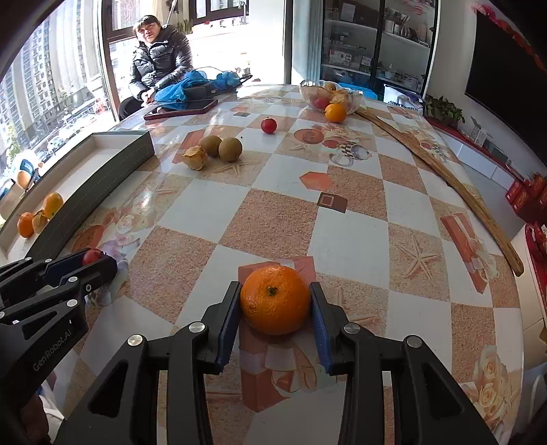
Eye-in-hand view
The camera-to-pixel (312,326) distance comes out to 112mm.
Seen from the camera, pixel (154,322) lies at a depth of 109mm.
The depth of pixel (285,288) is 96mm.
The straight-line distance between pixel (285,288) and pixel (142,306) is 99mm.
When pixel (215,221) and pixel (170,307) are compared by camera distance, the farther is pixel (215,221).
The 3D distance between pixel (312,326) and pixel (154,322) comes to 99mm.
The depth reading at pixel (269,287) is 97mm.
